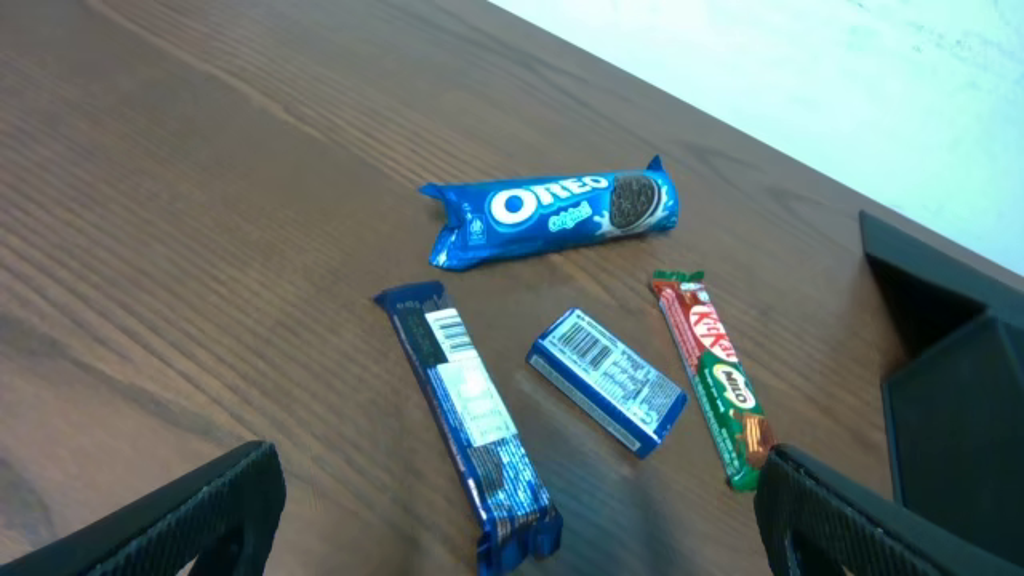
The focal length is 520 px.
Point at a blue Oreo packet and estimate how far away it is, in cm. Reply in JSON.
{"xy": [524, 216], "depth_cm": 29.9}
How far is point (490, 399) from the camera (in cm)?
23.4
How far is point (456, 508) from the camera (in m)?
0.217
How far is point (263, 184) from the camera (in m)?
0.304
